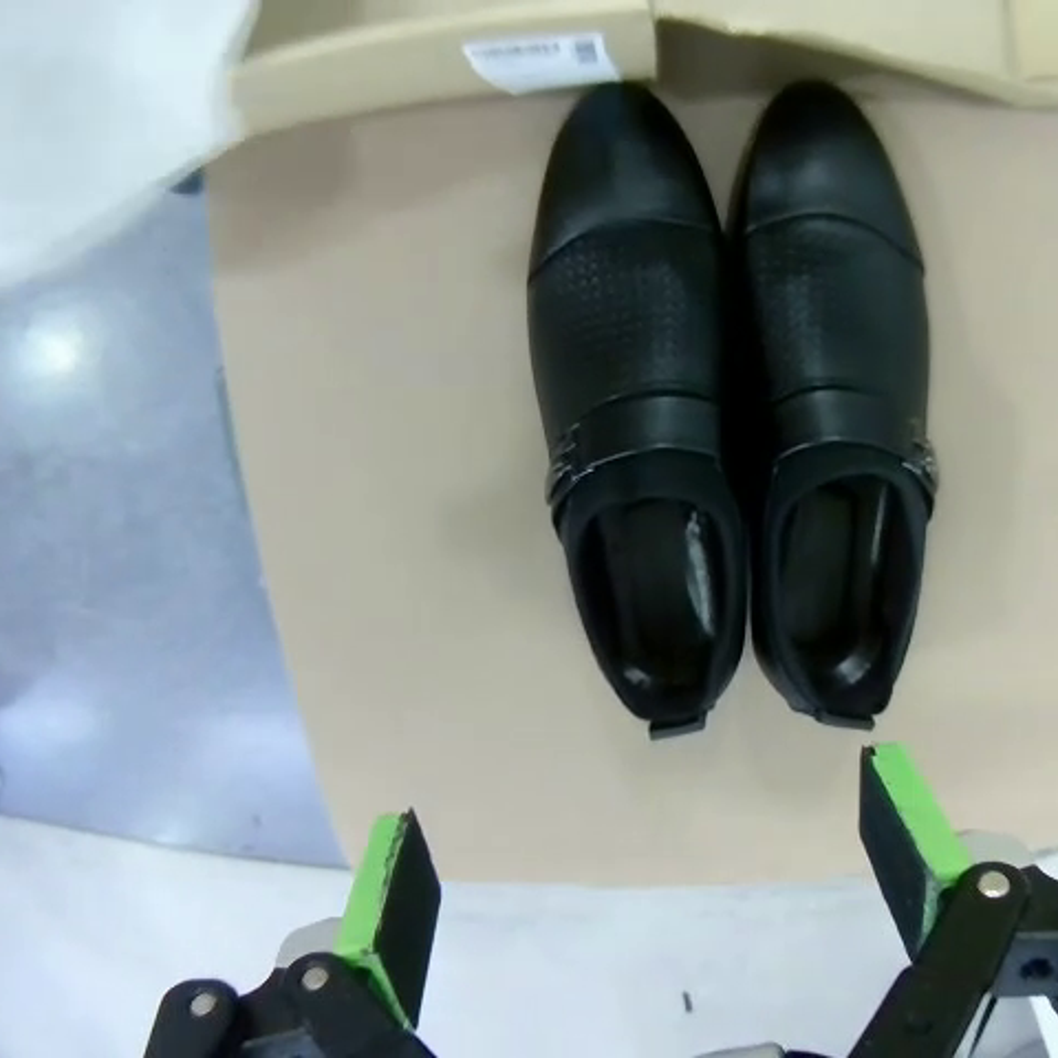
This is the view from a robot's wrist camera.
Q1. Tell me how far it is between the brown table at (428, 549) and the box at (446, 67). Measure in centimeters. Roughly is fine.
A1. 23 centimeters

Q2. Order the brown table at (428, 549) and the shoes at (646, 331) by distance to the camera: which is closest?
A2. The shoes

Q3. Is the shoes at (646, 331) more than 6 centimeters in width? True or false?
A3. True

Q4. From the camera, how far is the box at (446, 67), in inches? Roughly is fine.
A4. 10 inches

